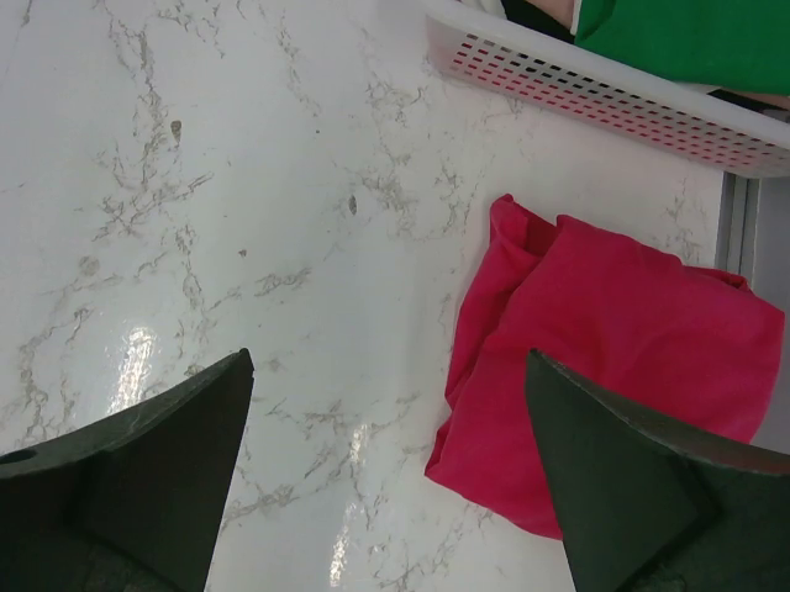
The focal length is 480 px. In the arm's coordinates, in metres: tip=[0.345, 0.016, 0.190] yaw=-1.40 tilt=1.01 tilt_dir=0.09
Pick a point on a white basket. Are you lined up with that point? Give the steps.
White basket: pixel (478, 48)
Going straight down, the gripper lands at: (355, 366)
Offset right in the picture ≈ 0.068 m
Offset up in the picture ≈ 0.187 m
Picture right, in the arm's axes = (cos(yaw), sin(yaw)) = (cos(-1.40), sin(-1.40)) = (0.170, -0.985)
Picture up, in the arm's axes = (-sin(yaw), cos(yaw)) = (0.985, 0.170)
Move = offset right × picture right + offset up × picture up = 0.068 × (0.170, -0.985) + 0.187 × (0.985, 0.170) = (0.196, -0.035) m
Goal = tip + move = (0.345, 0.016) + (0.196, -0.035) = (0.541, -0.019) m
Distance to move = √(0.196² + (-0.035)²) = 0.199 m
Lined up (within 0.02 m)? 0.199 ≥ 0.02, so no
